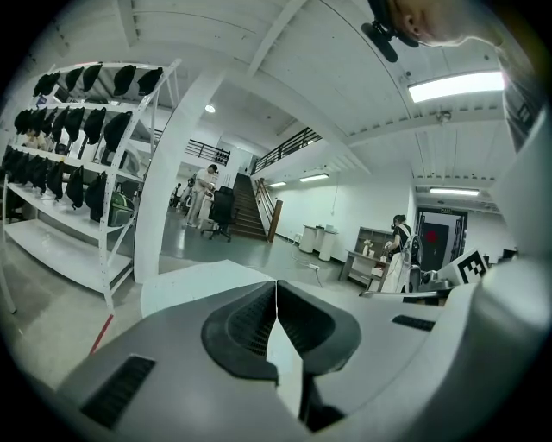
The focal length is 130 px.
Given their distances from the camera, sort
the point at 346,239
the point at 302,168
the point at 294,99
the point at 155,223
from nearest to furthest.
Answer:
the point at 155,223 → the point at 294,99 → the point at 346,239 → the point at 302,168

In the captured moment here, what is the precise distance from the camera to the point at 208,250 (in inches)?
71.67

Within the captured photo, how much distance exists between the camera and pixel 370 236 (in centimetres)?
246.5

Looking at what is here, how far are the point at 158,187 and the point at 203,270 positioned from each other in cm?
99.8

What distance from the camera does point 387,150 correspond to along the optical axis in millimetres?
2000

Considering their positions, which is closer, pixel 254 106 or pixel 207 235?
pixel 207 235

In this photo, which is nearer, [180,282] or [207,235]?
[180,282]

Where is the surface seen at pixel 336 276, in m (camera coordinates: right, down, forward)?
(1.369, 1.298, 2.569)

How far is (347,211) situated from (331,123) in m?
2.171

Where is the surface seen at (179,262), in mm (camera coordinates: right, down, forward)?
(-1083, 511, 1269)

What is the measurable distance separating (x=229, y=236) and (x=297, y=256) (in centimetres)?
155.4

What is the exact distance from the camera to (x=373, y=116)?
144.9cm

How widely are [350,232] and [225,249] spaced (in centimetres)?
285.4

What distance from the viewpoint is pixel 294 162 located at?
3644mm

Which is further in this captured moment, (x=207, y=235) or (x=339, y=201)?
(x=339, y=201)

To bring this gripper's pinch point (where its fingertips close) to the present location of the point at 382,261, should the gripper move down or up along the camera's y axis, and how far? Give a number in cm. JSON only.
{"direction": "down", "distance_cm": 75.0}

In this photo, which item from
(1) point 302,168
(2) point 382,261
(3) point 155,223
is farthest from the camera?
(1) point 302,168

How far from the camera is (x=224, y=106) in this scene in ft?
16.796

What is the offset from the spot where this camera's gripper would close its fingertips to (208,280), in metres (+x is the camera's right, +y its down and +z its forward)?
(-0.289, 0.213, 0.381)

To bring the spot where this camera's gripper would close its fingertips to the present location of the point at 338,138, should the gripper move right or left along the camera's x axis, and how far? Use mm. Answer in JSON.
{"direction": "right", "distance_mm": 1135}

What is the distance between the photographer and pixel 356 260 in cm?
266.0

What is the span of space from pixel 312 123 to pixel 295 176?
2.735 meters

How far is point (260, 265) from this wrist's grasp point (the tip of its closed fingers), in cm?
186.9

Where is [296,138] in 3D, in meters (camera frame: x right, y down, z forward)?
(0.775, -2.798, 4.188)

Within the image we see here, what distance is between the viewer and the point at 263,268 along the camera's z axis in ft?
5.741

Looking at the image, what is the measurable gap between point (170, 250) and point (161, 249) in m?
0.111

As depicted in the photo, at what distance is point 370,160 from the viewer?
253.3cm
